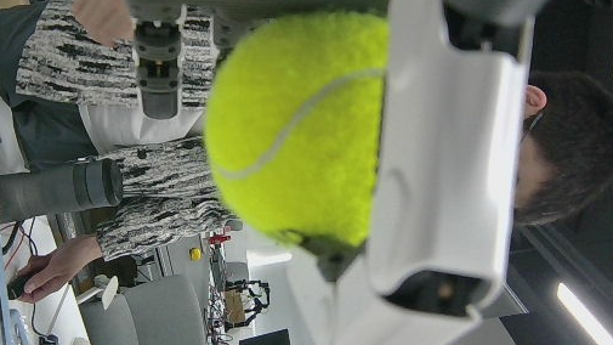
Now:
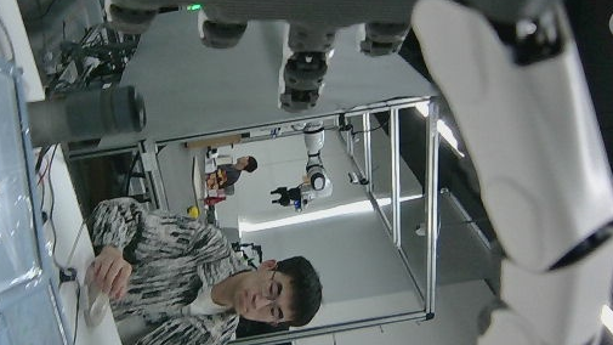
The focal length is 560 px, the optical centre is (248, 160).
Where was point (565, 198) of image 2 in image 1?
moved
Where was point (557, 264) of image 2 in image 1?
on the gripper
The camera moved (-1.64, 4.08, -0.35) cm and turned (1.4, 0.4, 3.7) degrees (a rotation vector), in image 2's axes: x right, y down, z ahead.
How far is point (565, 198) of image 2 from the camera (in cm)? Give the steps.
Match in image 1: it moved, so can't triangulate
Estimated depth ≈ 8.9 cm
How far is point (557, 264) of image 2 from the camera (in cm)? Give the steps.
Match in image 1: it moves with the camera, so can't triangulate
Estimated depth ≈ 10.1 cm
